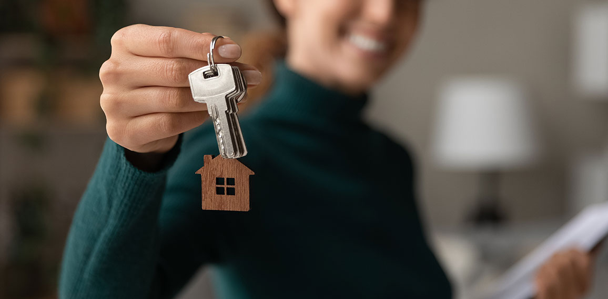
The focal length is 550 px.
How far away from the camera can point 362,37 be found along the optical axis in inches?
19.1

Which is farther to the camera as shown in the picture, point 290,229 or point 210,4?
point 210,4

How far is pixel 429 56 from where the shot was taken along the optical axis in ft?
7.39

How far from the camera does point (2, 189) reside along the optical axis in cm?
171

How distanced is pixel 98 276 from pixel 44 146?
1.56m

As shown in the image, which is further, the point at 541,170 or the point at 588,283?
the point at 541,170

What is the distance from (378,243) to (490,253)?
1052mm

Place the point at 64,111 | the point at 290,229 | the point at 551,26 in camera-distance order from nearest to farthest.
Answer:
the point at 290,229
the point at 64,111
the point at 551,26

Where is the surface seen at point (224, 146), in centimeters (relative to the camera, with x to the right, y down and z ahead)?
(-3, 0, 23)

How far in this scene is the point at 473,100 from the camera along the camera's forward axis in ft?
6.56

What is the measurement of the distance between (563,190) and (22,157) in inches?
84.0

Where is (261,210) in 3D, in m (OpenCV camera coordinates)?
(-0.03, 0.05, 0.42)

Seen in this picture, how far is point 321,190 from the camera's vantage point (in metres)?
0.50

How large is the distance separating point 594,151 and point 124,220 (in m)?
2.48

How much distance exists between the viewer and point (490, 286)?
3.88 ft

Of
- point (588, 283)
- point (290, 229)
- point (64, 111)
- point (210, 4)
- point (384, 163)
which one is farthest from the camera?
point (210, 4)

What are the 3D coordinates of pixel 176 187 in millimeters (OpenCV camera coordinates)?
(-79, 24, 337)

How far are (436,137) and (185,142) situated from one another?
6.27 ft

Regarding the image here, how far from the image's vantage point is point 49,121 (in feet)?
5.20

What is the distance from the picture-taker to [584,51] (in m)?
2.11

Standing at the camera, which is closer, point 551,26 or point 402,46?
point 402,46

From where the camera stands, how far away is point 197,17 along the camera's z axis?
5.77 ft

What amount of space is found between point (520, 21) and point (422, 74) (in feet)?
1.53
